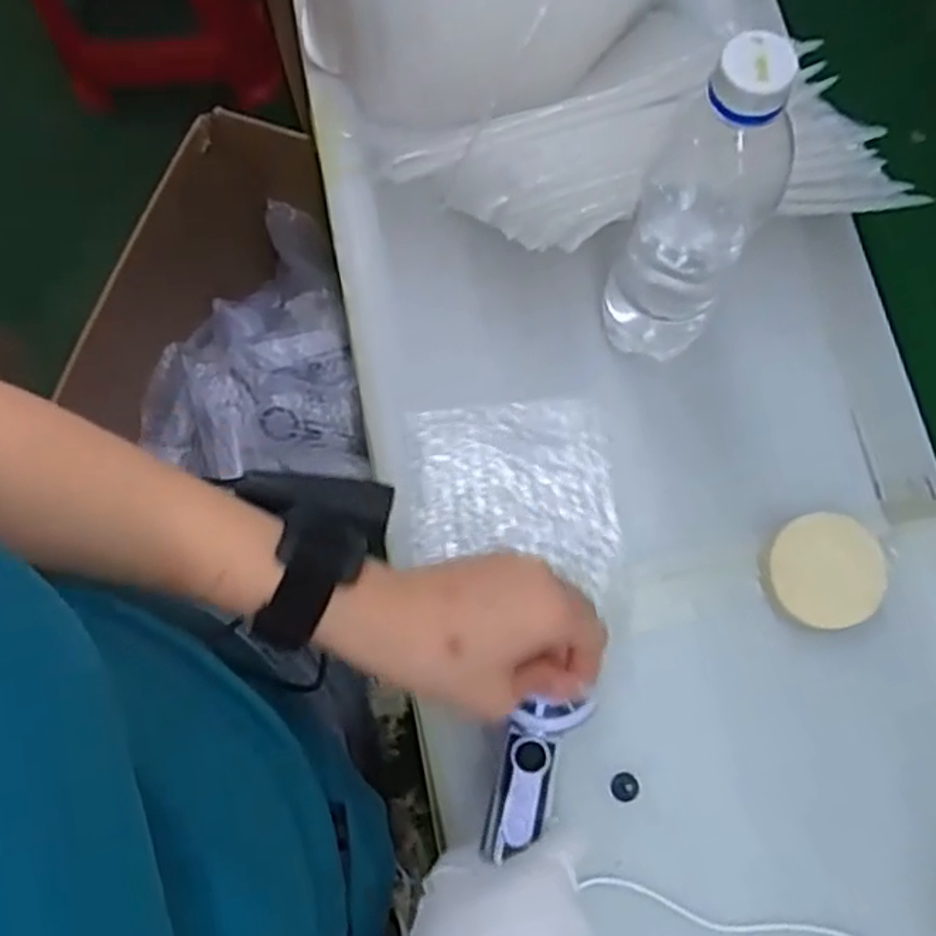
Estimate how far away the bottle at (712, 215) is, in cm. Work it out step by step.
Endpoints: (792, 44), (621, 351)
True span ≈ 17.6 cm
Apparent span = sqrt((792 - 621)^2 + (351 - 44)^2) = 351 px
Focal length ≈ 850 px
Distance = focal length * true span / apparent span = 850 * 17.6 / 351 = 42.6 cm
